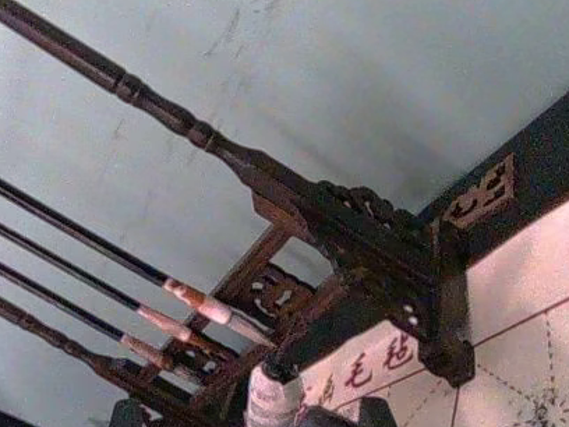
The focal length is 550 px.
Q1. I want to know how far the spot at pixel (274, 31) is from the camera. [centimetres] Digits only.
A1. 34.4

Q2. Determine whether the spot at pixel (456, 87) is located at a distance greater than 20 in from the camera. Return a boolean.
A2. false

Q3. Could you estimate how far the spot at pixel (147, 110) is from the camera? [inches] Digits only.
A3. 10.2

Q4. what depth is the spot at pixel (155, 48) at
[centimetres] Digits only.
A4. 36.7

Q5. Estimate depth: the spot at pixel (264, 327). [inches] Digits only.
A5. 13.6

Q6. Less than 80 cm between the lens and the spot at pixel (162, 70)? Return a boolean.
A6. true

